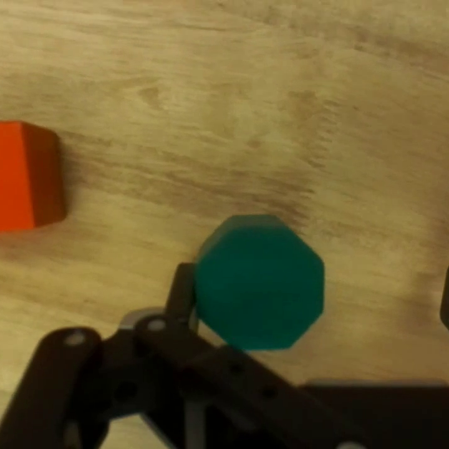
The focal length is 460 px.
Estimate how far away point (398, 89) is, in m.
0.17
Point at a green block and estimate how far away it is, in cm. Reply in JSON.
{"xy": [259, 273], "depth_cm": 13.4}
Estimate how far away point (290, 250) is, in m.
0.14
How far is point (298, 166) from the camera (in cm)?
16.6
